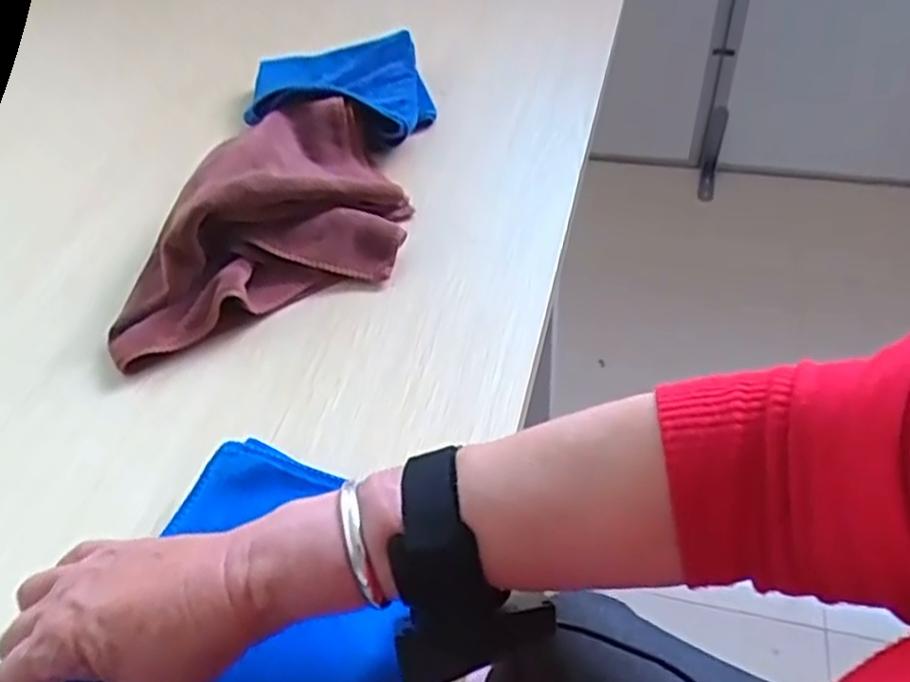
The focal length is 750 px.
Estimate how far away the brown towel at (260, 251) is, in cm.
57.2
